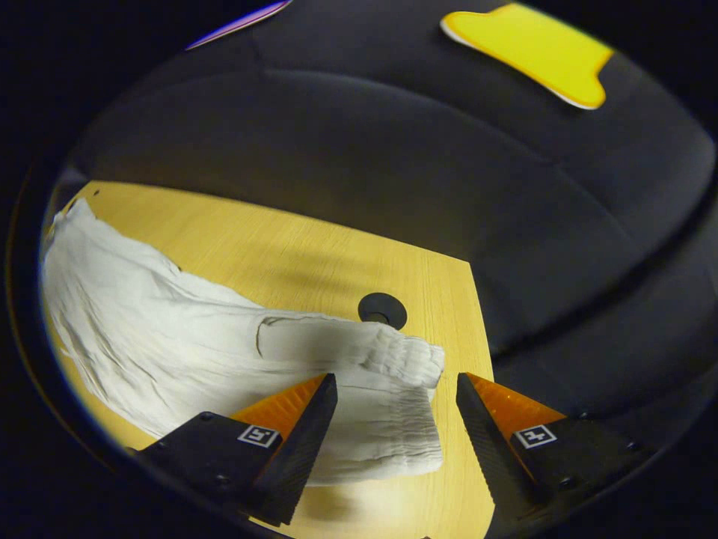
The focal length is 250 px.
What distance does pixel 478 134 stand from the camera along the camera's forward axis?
0.649ft

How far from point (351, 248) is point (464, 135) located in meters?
0.223

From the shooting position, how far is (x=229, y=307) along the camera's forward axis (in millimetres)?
213

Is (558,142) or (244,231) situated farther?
(244,231)

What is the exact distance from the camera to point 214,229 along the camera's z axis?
0.981 feet

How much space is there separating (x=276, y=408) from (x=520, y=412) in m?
0.117

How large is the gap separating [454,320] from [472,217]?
0.534 feet

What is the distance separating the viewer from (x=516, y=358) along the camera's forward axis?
366 millimetres

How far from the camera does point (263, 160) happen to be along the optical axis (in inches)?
10.87

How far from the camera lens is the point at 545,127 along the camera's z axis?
154mm

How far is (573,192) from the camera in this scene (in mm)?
202

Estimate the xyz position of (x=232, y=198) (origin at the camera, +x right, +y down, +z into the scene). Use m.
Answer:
(-0.216, -0.134, 0.349)

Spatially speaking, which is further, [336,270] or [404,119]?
[336,270]

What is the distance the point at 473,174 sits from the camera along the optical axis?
24.4 cm

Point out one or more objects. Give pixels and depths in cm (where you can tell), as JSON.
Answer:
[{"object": "trousers", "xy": [391, 389]}, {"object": "table", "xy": [286, 254], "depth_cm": 29.9}]

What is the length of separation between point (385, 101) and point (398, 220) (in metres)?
0.193

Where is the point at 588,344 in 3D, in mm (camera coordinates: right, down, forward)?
(387, 147, 246)

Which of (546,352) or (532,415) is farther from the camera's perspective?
(546,352)
